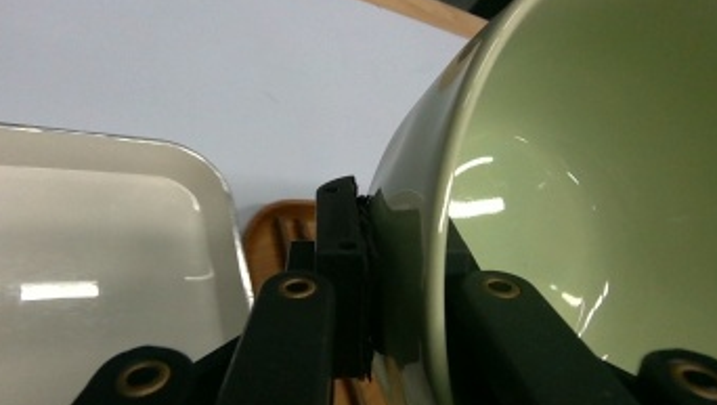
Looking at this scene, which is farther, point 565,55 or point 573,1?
point 565,55

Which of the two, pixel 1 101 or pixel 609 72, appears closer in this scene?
pixel 609 72

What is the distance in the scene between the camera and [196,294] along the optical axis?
191mm

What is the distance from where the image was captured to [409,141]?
0.084 meters

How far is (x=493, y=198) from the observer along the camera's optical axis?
0.158m

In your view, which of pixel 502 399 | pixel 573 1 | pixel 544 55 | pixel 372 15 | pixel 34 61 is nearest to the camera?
pixel 502 399

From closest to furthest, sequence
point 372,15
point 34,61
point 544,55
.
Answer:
point 544,55 < point 34,61 < point 372,15

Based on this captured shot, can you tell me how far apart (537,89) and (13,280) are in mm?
191

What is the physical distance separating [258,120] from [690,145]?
20.5cm

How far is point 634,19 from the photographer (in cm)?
11.5

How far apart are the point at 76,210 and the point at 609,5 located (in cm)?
19.6

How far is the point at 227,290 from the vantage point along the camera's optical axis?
193mm

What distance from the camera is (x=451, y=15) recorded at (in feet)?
1.837

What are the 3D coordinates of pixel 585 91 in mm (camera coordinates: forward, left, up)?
(147, -71, 35)

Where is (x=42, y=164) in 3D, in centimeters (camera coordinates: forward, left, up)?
(18.3, 13.3, 1.6)

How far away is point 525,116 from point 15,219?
0.192m

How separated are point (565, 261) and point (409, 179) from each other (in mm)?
115

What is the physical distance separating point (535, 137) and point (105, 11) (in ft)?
0.779

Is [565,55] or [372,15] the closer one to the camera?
[565,55]

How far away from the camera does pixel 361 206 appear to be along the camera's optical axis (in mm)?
99

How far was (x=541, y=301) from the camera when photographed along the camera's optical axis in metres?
0.070

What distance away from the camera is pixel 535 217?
16.5cm

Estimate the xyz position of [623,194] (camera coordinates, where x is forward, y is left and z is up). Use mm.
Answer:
(170, -95, 3)
